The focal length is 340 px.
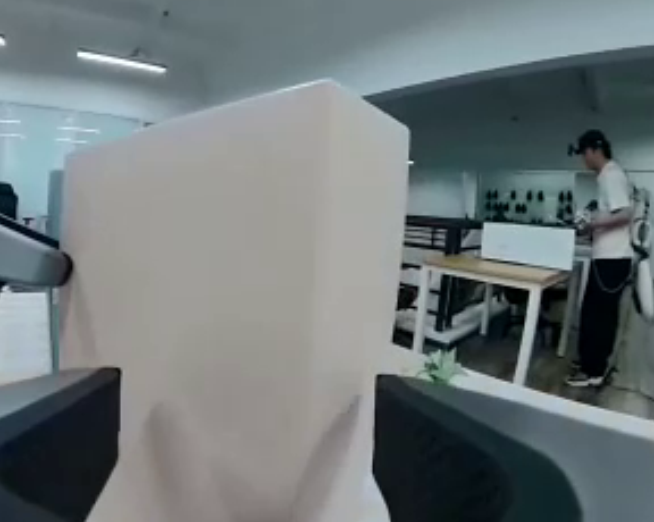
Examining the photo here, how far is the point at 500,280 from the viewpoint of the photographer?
6.244ft

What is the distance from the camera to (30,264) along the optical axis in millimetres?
155

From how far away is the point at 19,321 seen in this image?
55.8 cm

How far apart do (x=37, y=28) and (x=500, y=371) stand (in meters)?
6.789

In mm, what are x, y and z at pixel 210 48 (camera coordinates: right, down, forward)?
(-1796, -3458, 4678)

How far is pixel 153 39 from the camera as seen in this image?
4.104 metres

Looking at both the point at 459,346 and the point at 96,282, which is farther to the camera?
the point at 459,346

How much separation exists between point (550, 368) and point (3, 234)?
2.992 m

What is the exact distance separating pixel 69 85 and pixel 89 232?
226.60 inches

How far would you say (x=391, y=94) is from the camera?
9.588 feet

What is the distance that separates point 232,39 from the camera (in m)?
4.476

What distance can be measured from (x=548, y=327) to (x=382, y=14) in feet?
10.472

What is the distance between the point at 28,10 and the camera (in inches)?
104.57

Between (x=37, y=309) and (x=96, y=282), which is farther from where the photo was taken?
(x=37, y=309)

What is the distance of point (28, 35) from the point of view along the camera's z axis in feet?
10.185

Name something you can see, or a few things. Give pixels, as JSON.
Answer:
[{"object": "beige box", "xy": [230, 314]}]

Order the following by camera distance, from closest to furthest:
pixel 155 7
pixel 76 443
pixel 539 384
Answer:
pixel 76 443, pixel 539 384, pixel 155 7

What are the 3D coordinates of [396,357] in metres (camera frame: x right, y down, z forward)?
(0.141, 0.193, 0.703)
